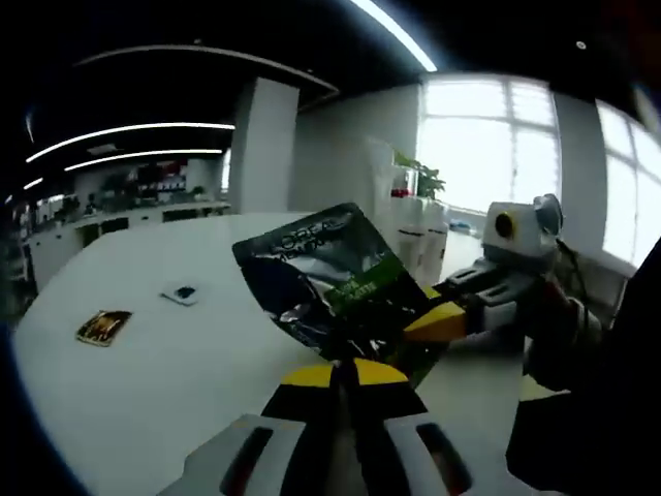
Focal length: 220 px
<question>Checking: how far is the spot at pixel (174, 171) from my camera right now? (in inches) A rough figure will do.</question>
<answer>146 inches</answer>
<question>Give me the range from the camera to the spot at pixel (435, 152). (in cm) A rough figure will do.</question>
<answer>219 centimetres</answer>
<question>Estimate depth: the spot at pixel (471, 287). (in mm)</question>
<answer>183 millimetres</answer>
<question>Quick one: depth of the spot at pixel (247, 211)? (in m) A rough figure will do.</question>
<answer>2.60 metres</answer>
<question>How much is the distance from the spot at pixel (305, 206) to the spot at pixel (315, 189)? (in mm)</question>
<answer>375 millimetres</answer>
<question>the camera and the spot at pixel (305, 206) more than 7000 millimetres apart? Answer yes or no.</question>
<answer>no</answer>
